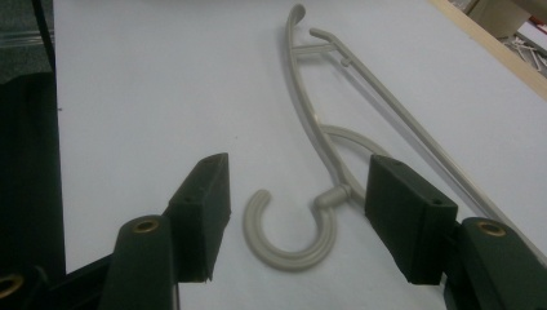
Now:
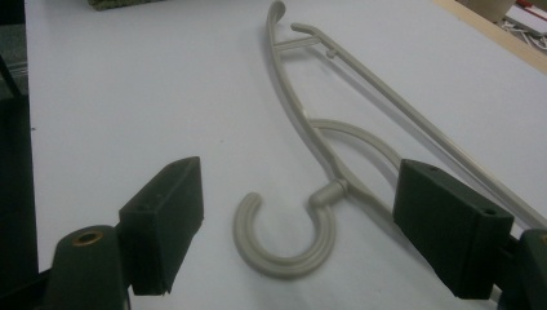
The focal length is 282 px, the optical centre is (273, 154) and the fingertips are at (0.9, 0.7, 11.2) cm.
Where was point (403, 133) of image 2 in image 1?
[404, 144]
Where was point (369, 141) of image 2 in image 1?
[373, 150]
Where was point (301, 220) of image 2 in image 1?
[305, 219]
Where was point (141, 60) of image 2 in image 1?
[164, 51]
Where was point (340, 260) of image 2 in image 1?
[338, 258]
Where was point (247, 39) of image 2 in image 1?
[266, 39]
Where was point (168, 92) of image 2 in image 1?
[189, 86]
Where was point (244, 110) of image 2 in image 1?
[259, 109]
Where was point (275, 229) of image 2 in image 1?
[281, 225]
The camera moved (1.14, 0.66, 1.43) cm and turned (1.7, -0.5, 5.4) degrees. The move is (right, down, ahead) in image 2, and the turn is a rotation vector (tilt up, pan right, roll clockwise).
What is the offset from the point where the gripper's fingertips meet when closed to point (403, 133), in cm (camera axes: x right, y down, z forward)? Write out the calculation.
In image 1: (404, 144)
Lens distortion: small
Corrected for the turn = (404, 144) rotated by (-1.7, 0.5, -5.4) degrees = (406, 140)
Disparity in y = 140 − 133 = 7 px, too small to triangulate
Estimated depth ≈ 24.8 cm
Right of the camera = (x − centre x) × depth ÷ focal length = (403 − 273) × 24.8 ÷ 282 = 11.4 cm
Down from the camera = (y − centre y) × depth ÷ focal length = (133 − 154) × 24.8 ÷ 282 = -1.8 cm
Offset = (right, down, depth) − fingertips = (11.4, -1.8, 24.8) − (0.9, 0.7, 11.2) = (10.5, -2.5, 13.6) cm
If I closed now, would that point be between the fingertips? no
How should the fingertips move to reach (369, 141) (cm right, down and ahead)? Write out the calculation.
In image 1: (373, 150)
Lens distortion: small
Corrected for the turn = (373, 150) rotated by (-1.7, 0.5, -5.4) degrees = (375, 149)
Disparity in y = 149 − 141 = 8 px, too small to triangulate
Estimated depth ≈ 23.4 cm
Right of the camera = (x − centre x) × depth ÷ focal length = (369 − 273) × 23.4 ÷ 282 = 8.0 cm
Down from the camera = (y − centre y) × depth ÷ focal length = (141 − 154) × 23.4 ÷ 282 = -1.1 cm
Offset = (right, down, depth) − fingertips = (8.0, -1.1, 23.4) − (0.9, 0.7, 11.2) = (7.1, -1.8, 12.2) cm
If I closed now, would that point be between the fingertips? no
